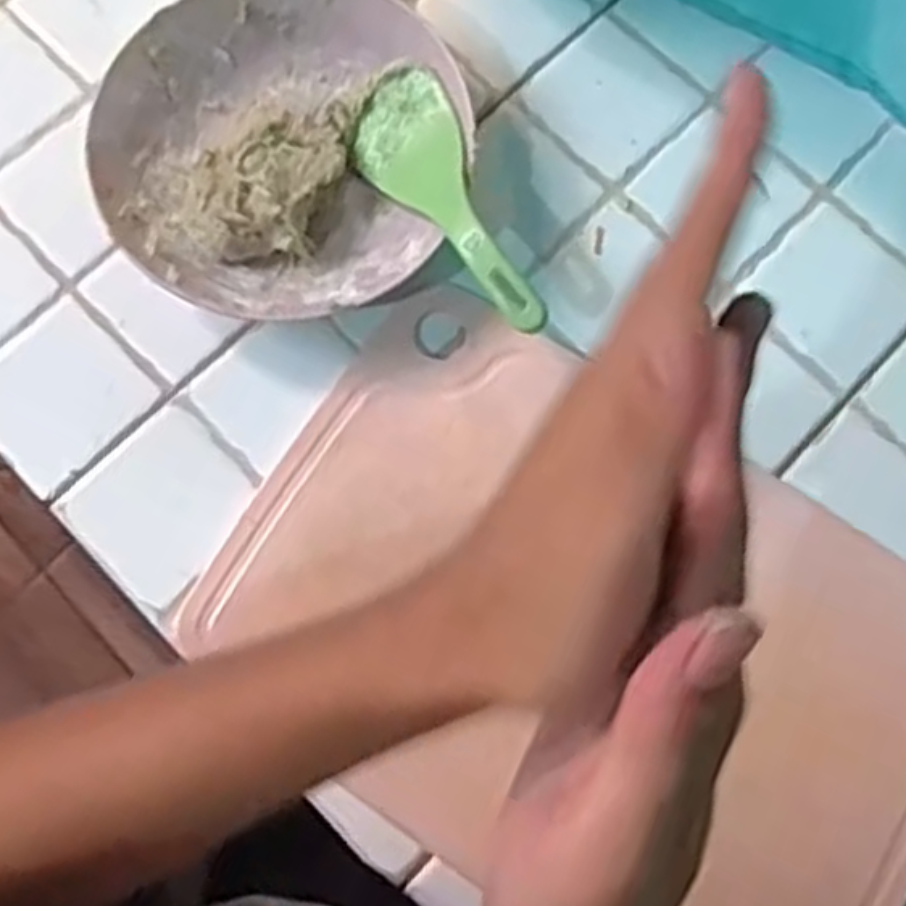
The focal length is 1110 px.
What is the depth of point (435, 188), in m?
0.554
